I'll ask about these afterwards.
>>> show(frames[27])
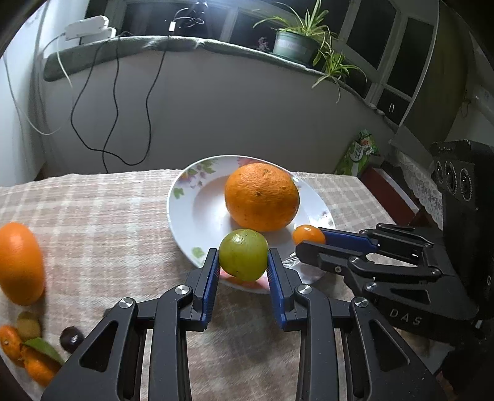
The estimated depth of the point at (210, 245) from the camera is 6.4 inches.
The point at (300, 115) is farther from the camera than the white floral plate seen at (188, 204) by 15.3 inches.
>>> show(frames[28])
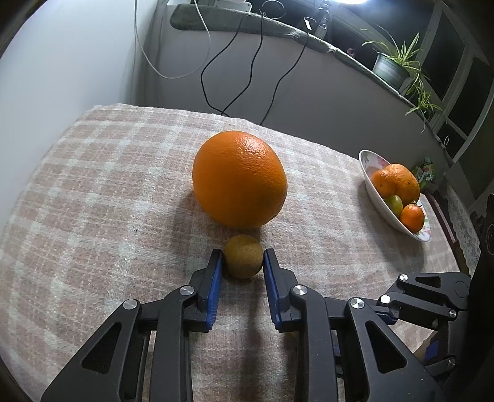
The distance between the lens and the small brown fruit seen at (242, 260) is 4.3 inches.
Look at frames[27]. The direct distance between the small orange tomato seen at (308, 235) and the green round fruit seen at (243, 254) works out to 2.6 inches.
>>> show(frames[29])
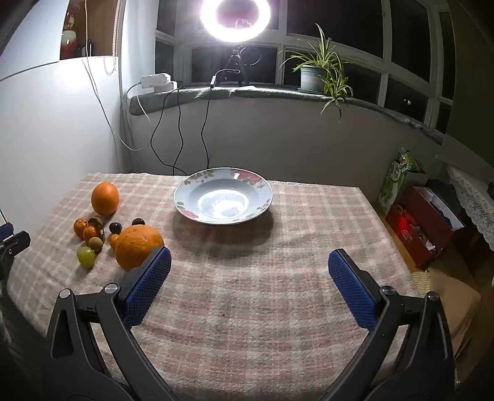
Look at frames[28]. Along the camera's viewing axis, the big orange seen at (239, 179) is 4.3 inches out.
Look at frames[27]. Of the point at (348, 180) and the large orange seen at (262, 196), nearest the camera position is the large orange seen at (262, 196).
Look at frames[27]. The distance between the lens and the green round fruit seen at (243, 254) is 4.3 inches.
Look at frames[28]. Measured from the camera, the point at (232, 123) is 9.4 inches away.
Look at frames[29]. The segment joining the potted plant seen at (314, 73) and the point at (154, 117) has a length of 24.5 inches.
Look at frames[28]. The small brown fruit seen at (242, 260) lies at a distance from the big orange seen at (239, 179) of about 1.9 inches.
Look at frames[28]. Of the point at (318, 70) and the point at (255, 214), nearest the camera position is the point at (255, 214).
